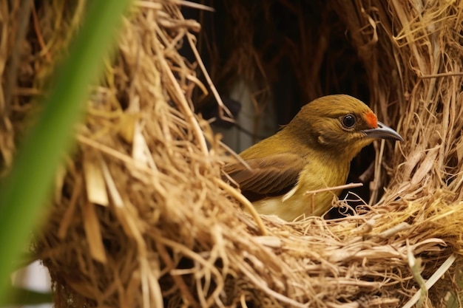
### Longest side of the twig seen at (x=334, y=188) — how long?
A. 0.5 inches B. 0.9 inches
B

